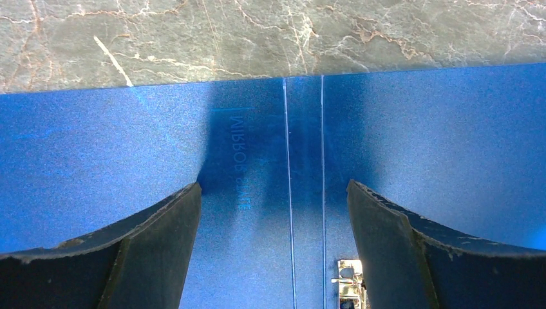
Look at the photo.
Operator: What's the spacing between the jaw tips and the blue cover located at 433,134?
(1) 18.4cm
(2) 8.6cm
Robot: 2
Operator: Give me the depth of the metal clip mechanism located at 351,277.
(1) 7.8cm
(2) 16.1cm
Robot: 2
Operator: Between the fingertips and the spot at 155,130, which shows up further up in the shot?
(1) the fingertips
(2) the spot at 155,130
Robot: 2
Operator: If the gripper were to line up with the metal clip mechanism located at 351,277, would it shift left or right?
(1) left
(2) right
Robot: 2
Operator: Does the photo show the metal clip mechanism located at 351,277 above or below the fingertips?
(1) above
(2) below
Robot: 2
